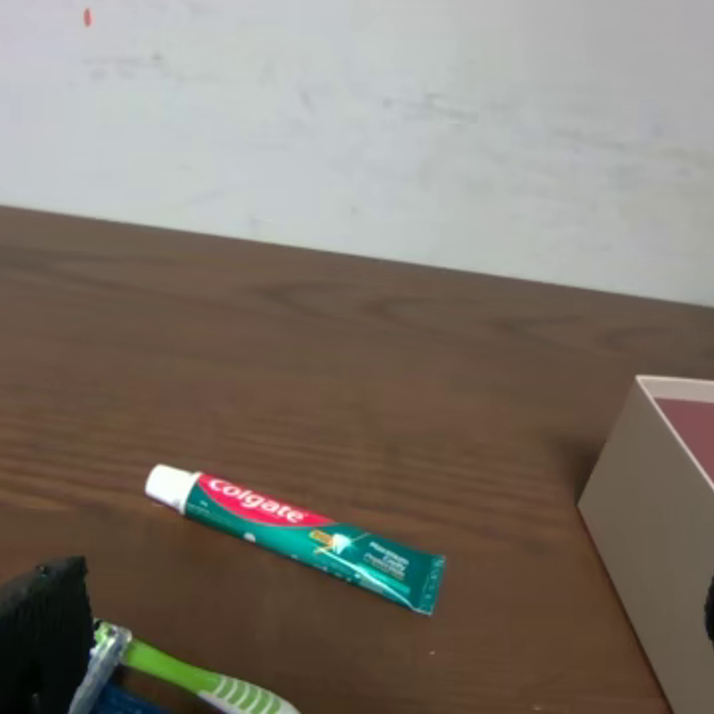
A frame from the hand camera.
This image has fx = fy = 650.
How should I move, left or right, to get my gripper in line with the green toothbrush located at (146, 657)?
Easy: left.
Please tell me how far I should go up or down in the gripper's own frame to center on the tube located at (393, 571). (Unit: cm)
It's 14.6 centimetres down.
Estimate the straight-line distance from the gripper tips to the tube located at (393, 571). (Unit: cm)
approx 21.1 centimetres
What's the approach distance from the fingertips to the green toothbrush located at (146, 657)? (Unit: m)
0.098 metres in the pointing direction.
